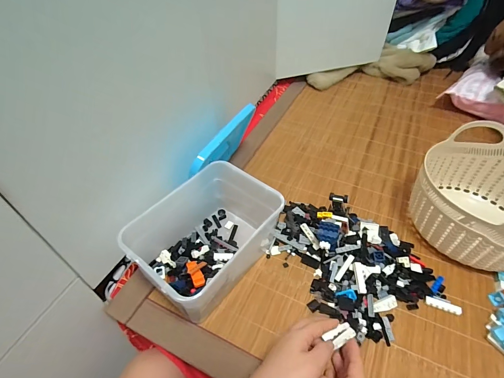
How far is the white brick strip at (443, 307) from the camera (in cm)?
43.5
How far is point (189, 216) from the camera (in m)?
0.395
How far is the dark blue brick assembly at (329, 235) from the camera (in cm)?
48.0
